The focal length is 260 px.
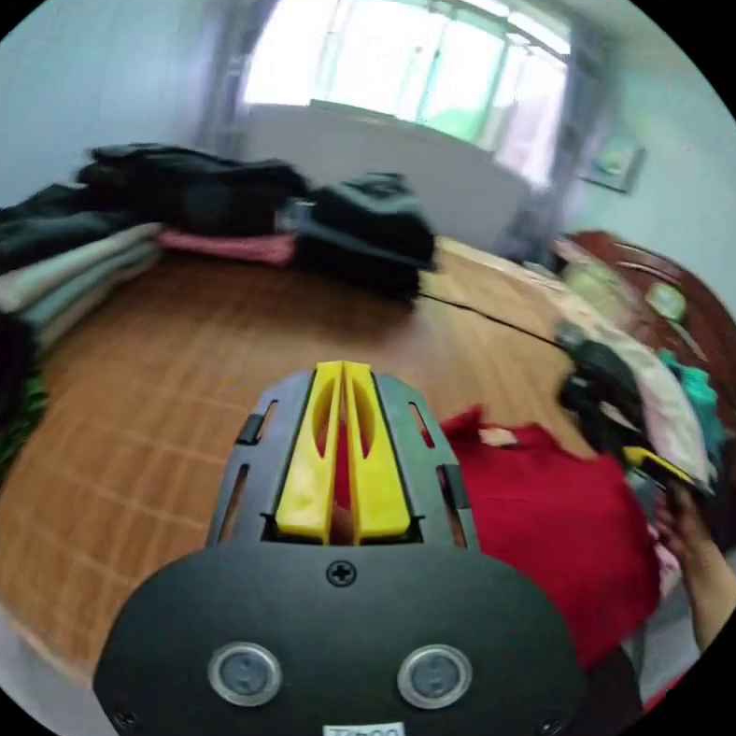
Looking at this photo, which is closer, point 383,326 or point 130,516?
point 130,516

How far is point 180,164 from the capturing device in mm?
433

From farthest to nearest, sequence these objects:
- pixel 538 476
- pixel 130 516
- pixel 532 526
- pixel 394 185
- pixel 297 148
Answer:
pixel 297 148 → pixel 394 185 → pixel 538 476 → pixel 532 526 → pixel 130 516

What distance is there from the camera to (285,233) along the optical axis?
604 mm

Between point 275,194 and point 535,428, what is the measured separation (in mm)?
788

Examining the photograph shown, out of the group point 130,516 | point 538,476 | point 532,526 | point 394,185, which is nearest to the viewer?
point 130,516

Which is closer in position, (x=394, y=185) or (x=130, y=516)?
(x=130, y=516)

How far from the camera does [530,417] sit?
543 mm

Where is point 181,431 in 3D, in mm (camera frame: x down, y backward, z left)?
(86, -288, 245)

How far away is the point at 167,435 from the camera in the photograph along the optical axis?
0.905 feet

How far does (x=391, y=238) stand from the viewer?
0.60m

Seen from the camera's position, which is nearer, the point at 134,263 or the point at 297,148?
the point at 134,263

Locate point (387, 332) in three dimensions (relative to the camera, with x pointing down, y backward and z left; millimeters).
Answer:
(-80, -598, -44)

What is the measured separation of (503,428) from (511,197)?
9.447ft

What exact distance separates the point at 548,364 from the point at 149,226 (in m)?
1.25

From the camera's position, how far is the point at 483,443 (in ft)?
1.40

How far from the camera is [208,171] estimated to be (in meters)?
0.45

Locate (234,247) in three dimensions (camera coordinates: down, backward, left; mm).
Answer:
(-315, -588, 340)

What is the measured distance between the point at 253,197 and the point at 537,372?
0.91m

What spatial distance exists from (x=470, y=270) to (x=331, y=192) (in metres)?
0.92

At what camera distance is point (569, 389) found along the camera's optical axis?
2.070 ft

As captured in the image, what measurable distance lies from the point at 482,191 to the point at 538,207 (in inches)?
26.55

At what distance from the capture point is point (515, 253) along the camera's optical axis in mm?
2515
